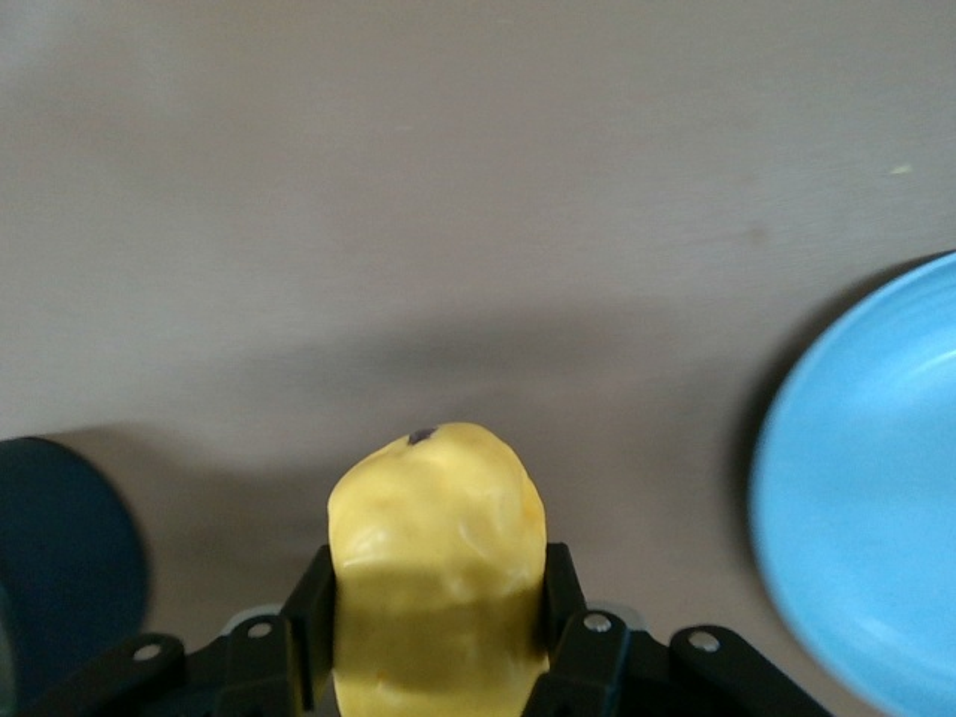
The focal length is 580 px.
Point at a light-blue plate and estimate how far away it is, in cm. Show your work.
Position in the image: (855, 462)
Edge pixels: (852, 309), (852, 687)
Apparent size = 687 - 309 = 378 px
Real size ≈ 15.7 cm
Depth = focal length · real size / apparent size = 580 · 15.7 / 378 = 24.1 cm
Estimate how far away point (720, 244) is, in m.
0.246
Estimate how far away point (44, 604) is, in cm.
27.6
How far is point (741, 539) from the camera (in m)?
0.258
